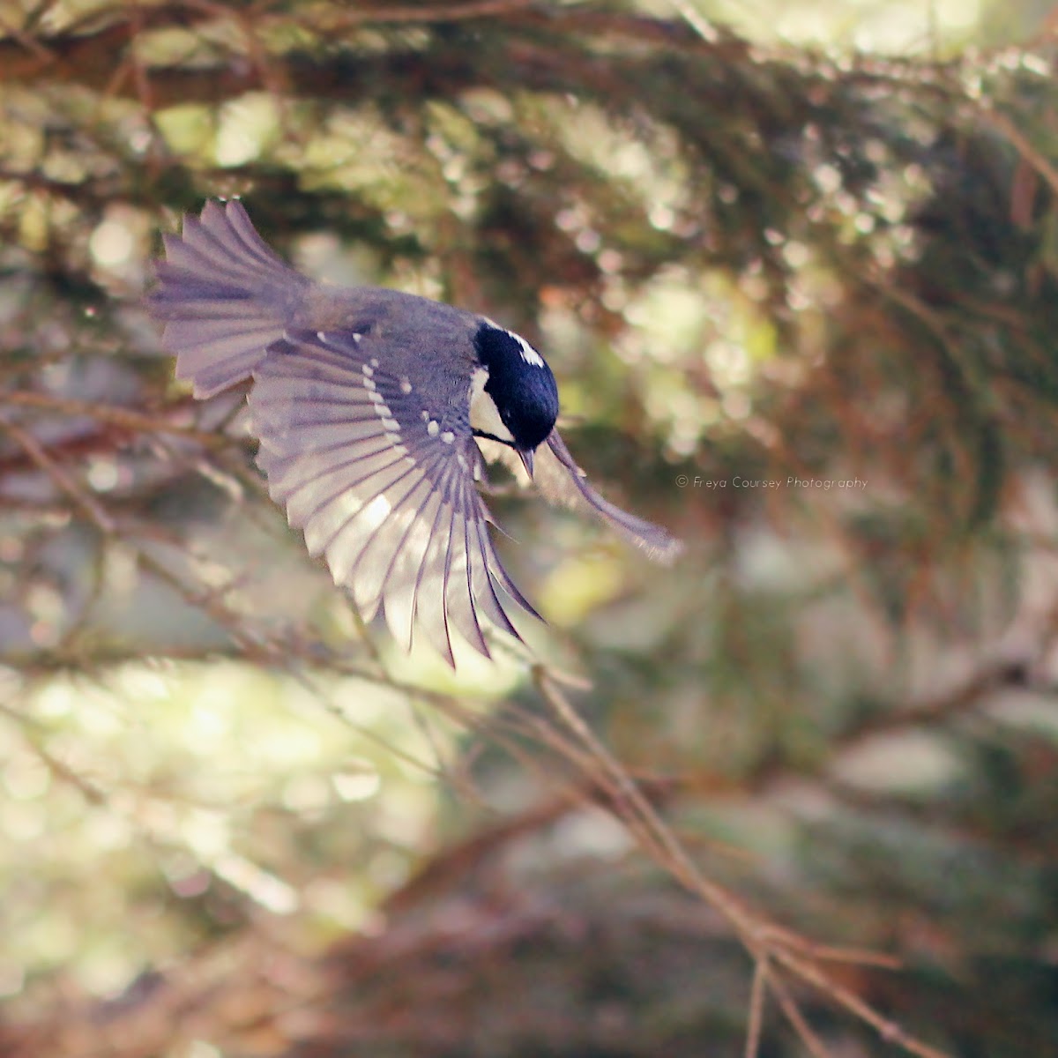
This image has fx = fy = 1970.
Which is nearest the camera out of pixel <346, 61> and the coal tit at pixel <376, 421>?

The coal tit at pixel <376, 421>

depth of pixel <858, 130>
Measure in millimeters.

Roughly 608 millimeters

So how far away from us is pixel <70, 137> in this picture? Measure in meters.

Roughly 0.607 meters

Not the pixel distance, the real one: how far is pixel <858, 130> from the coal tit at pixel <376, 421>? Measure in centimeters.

Roughly 24.0 centimeters

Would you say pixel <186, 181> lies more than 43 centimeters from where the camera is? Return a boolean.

True

